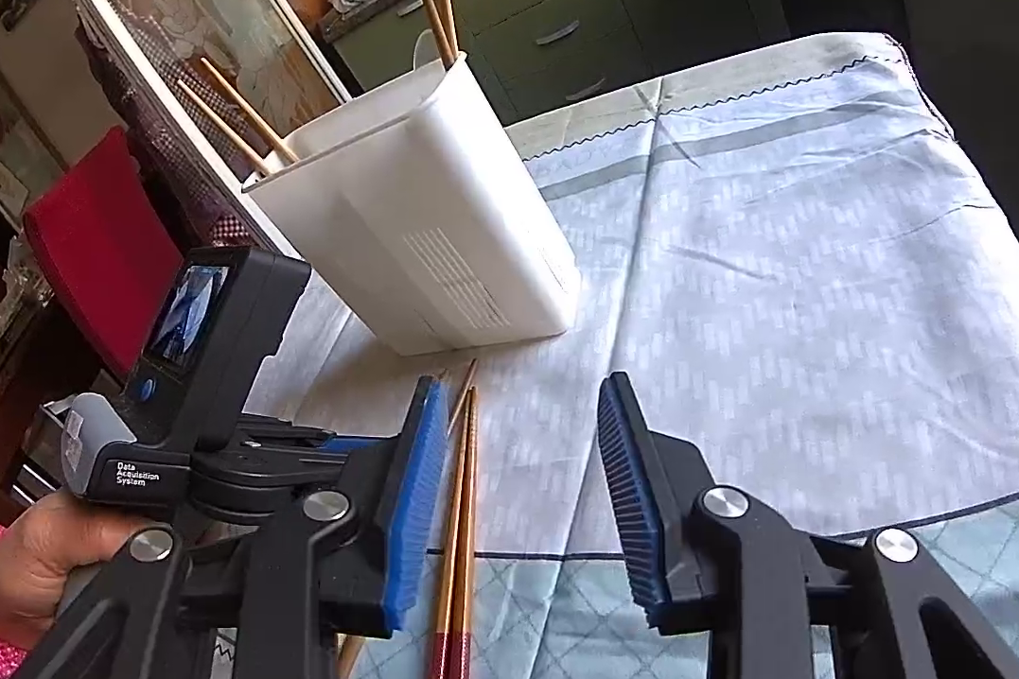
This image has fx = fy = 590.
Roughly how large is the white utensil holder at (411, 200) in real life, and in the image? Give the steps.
True size ~ 16.3 cm
Edge pixels: (344, 104), (478, 345)
Size in the image = sqrt((478 - 344)**2 + (345 - 104)**2) = 276 px
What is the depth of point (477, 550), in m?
0.249
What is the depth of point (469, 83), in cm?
27.2
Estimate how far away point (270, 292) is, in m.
0.204
